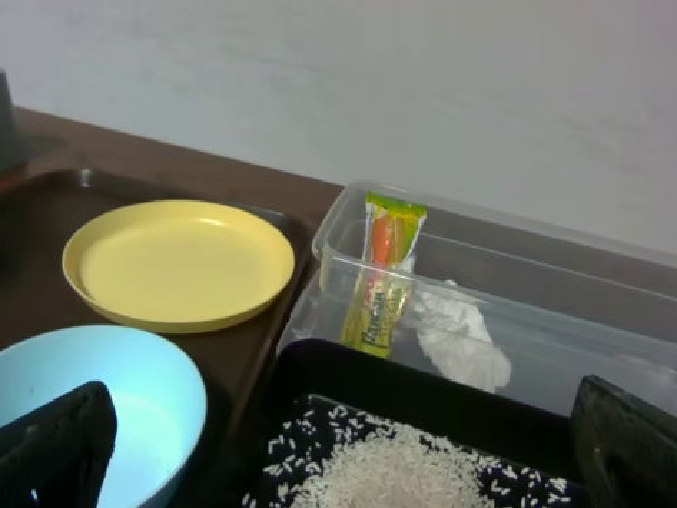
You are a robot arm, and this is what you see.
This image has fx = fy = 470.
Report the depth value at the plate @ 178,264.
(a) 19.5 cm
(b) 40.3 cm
b
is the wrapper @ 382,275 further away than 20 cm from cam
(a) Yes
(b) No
a
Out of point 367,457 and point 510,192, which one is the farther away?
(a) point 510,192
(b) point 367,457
a
